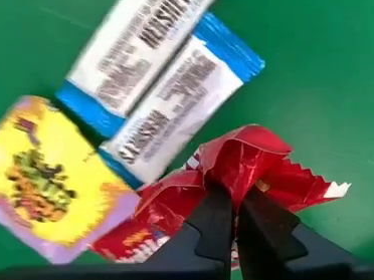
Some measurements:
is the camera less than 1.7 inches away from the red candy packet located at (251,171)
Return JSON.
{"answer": false}
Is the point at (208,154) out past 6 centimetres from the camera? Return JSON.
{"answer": true}
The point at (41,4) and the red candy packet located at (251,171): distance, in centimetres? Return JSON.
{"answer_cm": 11.9}
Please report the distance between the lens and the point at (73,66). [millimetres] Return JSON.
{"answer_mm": 156}
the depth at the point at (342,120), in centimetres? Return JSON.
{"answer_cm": 15.3}
